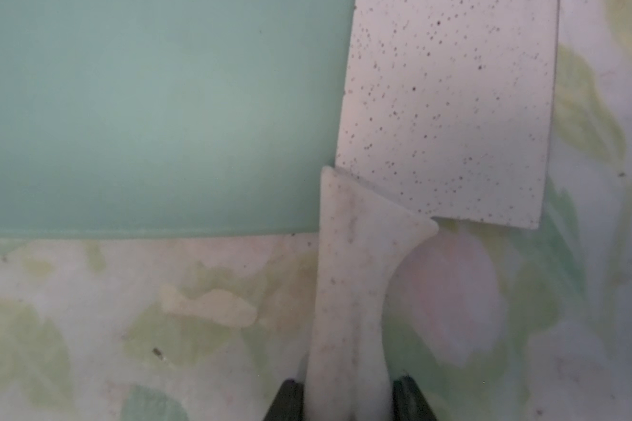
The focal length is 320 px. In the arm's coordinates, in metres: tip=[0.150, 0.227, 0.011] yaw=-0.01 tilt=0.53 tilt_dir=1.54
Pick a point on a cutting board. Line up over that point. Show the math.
Cutting board: pixel (100, 59)
Spot straight below the gripper: (336, 386)
Error right in the image ≈ -0.073 m
Error up in the image ≈ 0.090 m
Image right, in the arm's axes = (cos(yaw), sin(yaw)) = (cos(-0.01), sin(-0.01)) = (1.000, -0.010)
Image up, in the arm's axes = (-sin(yaw), cos(yaw)) = (0.010, 1.000)
Move = error right × image right + error up × image up = -0.073 × (1.000, -0.010) + 0.090 × (0.010, 1.000) = (-0.072, 0.091) m
Target = tip + move = (0.150, 0.227) + (-0.072, 0.091) = (0.078, 0.318) m
Distance to move = √((-0.072)² + 0.091²) = 0.116 m
Already lined up (within 0.02 m)? 0.116 ≥ 0.02, so no
